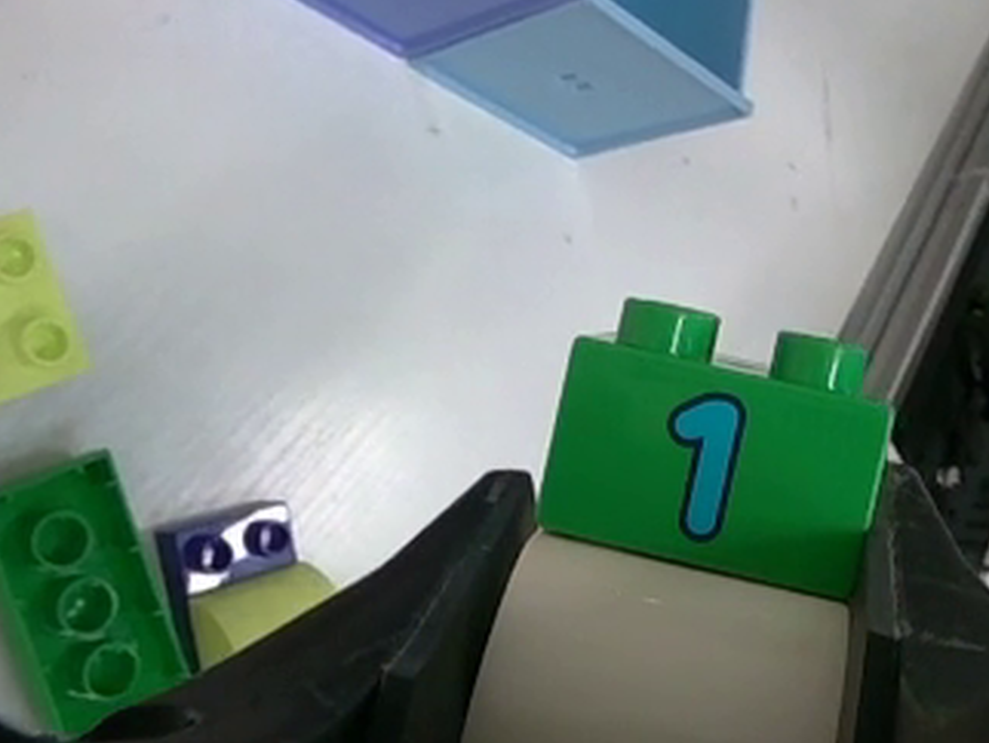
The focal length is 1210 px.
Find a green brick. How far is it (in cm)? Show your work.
Location: (714, 462)
Edges: (561, 407), (878, 480)
Size in pixels = √((878 - 561)² + (480 - 407)²) = 325 px
True size ≈ 3.1 cm
Distance = focal length × true size / size in pixels = 1210 × 3.1 / 325 = 11.5 cm
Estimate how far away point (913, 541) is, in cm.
11.2
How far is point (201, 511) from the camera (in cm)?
30.0
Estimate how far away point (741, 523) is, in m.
0.116
